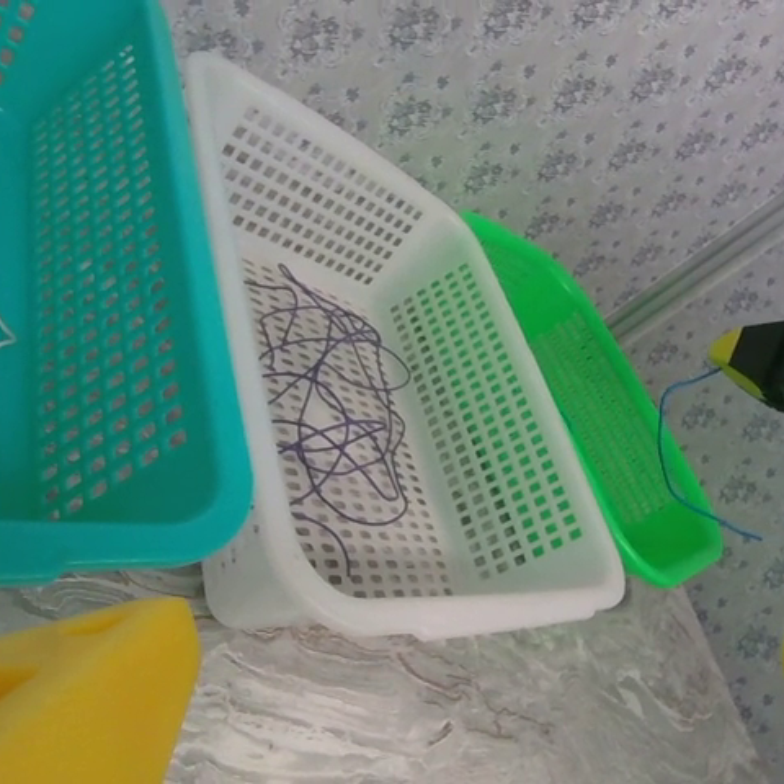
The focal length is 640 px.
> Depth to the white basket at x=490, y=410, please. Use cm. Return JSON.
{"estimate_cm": 47.9}
